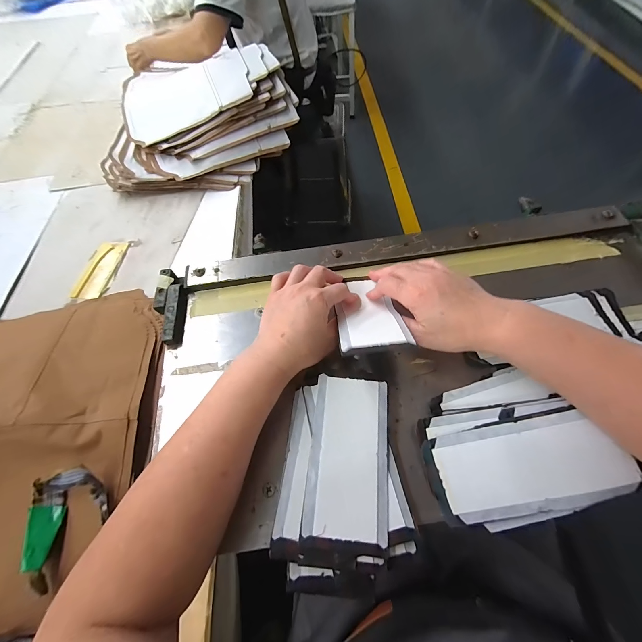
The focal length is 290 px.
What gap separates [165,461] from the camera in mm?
221

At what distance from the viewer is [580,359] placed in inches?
9.13

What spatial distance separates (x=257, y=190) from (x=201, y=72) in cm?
75.2

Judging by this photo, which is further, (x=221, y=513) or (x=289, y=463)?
(x=289, y=463)

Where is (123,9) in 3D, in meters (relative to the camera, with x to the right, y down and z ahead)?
(-0.877, -1.381, 1.268)

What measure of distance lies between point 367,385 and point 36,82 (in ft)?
5.598

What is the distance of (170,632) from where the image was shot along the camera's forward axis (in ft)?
0.707

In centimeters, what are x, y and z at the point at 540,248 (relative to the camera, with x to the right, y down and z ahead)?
(29.0, -9.7, 39.3)

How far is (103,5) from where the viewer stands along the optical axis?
1.316 metres

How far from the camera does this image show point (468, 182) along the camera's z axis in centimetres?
188.9

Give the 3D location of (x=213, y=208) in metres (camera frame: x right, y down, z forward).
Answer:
(-0.236, -0.248, 0.634)

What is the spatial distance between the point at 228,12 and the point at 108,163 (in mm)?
556

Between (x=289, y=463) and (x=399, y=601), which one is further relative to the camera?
(x=399, y=601)

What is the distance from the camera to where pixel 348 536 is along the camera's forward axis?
23.6 centimetres

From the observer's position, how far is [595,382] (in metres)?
0.227

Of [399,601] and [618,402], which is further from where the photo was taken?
[399,601]

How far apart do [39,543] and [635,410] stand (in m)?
0.582

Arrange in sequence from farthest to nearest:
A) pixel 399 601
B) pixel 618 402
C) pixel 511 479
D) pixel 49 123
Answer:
pixel 49 123, pixel 399 601, pixel 511 479, pixel 618 402

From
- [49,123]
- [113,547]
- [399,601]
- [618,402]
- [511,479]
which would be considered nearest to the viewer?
[113,547]

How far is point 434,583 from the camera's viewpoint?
36.0 centimetres

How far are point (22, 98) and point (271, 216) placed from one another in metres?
1.015

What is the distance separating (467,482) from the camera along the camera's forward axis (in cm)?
25.5

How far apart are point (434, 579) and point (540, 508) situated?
20.8cm
